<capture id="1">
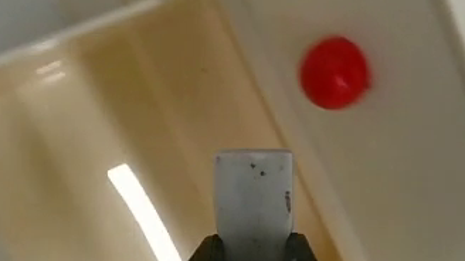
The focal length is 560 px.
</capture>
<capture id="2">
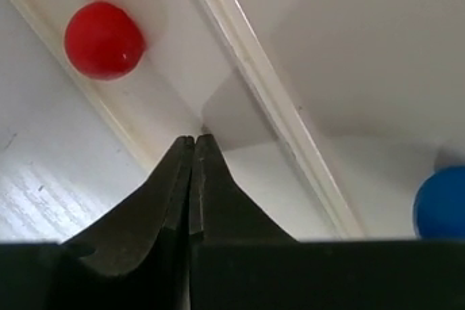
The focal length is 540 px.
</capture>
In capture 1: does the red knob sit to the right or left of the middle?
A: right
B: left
A
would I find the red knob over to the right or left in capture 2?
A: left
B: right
A
